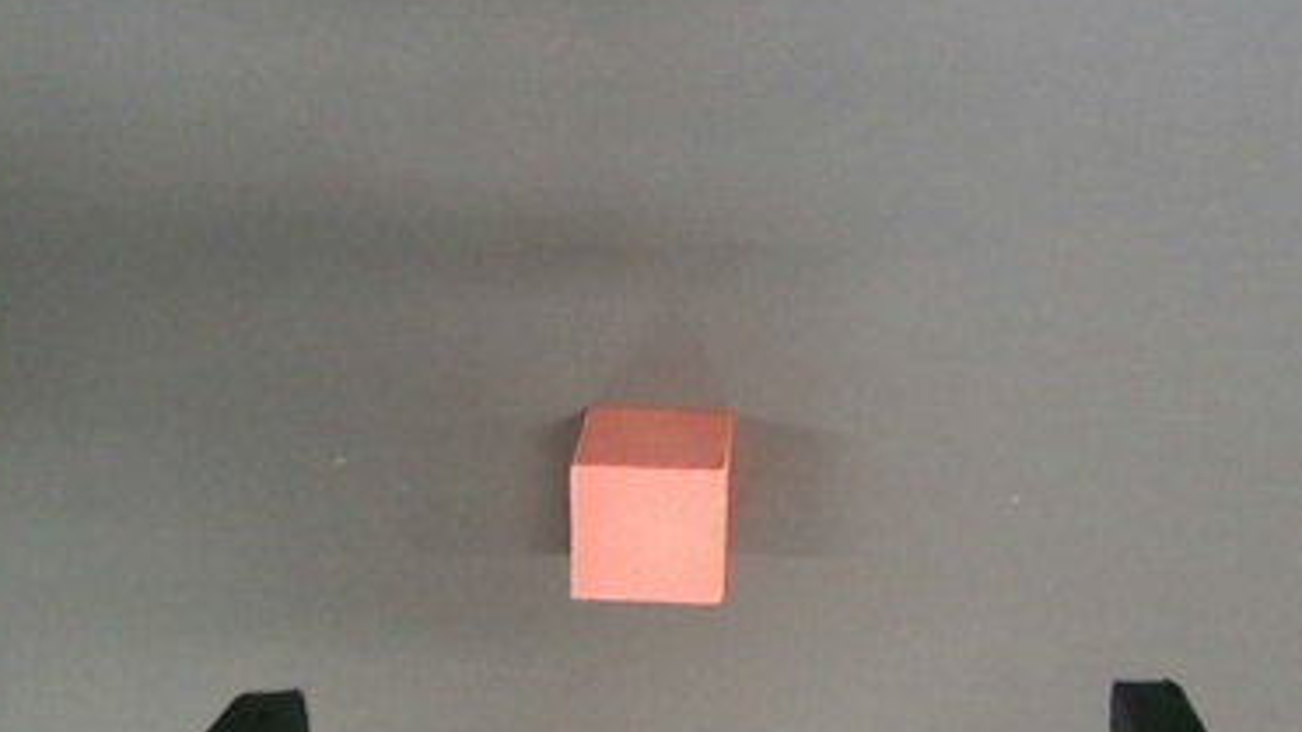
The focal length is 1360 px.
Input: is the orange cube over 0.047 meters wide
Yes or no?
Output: yes
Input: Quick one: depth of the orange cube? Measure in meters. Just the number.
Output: 0.540
